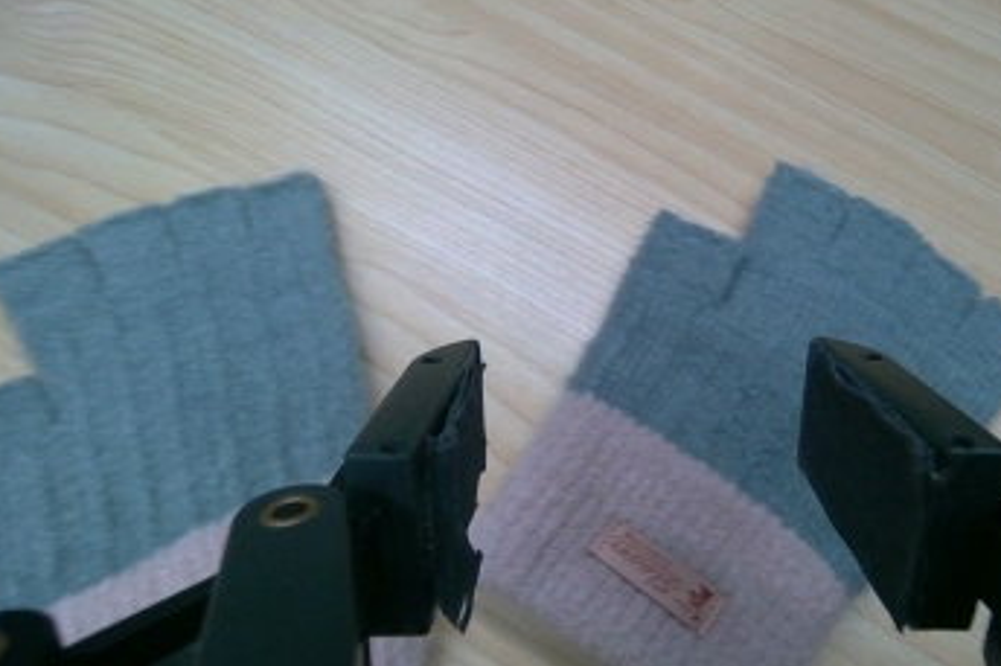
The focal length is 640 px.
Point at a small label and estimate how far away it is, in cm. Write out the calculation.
Location: (673, 586)
Edges: (603, 533), (714, 617)
Apparent size = √((714 - 603)² + (617 - 533)²) = 139 px
Actual size ≈ 3.4 cm
Distance from the camera = focal length × actual size / apparent size = 640 × 3.4 / 139 = 15.7 cm
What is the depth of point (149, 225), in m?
0.20
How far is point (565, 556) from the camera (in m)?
0.16
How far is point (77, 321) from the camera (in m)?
0.18
